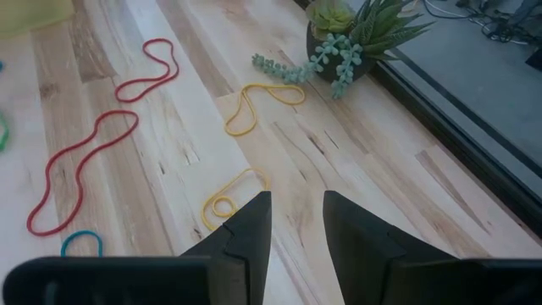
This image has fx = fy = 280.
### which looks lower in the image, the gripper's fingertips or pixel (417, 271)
pixel (417, 271)

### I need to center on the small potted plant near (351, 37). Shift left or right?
right

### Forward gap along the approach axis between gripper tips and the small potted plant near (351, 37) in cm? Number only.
24.2

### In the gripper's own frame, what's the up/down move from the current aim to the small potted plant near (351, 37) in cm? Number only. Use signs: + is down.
-7.0

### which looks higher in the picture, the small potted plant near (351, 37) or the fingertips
the small potted plant near (351, 37)

